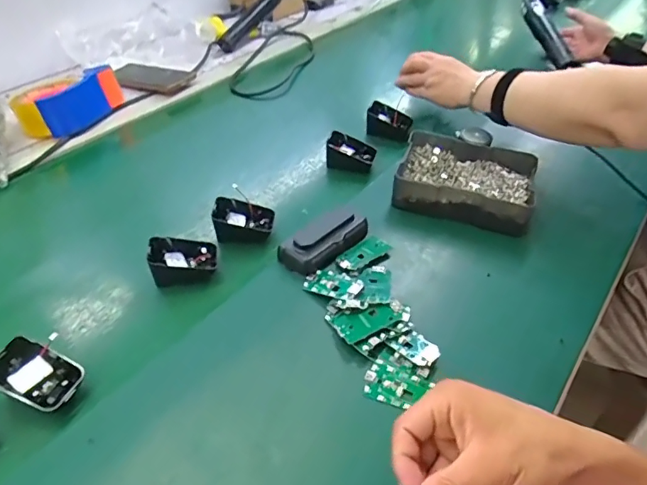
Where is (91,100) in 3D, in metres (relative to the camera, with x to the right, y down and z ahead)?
(-0.361, -0.220, 0.752)

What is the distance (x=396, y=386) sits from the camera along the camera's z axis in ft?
1.354

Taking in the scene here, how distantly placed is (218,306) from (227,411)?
139 millimetres

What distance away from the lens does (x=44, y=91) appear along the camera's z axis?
0.762m

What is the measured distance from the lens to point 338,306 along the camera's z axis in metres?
0.464

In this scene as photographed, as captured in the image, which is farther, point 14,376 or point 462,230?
point 462,230

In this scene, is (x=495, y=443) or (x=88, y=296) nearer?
(x=495, y=443)

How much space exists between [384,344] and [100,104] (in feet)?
1.993

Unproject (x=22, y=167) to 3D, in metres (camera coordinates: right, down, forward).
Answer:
(-0.416, -0.104, 0.670)

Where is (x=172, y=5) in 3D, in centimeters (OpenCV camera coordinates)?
(-55.0, -86.1, 176.2)

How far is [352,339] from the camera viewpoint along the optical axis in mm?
435

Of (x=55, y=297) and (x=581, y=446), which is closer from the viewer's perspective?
(x=581, y=446)

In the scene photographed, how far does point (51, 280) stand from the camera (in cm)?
77.7

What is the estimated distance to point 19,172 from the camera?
66.9 cm

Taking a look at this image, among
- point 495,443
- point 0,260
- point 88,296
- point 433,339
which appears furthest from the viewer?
point 88,296

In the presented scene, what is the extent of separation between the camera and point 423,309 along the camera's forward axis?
0.508 meters

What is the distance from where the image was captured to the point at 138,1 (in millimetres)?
1778

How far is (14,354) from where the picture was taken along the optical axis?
404 millimetres

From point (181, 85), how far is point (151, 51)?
207 millimetres

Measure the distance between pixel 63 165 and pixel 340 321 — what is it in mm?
564

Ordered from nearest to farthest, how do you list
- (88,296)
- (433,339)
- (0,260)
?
(433,339) < (0,260) < (88,296)

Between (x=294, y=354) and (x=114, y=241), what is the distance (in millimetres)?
541

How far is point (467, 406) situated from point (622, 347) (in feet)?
1.763
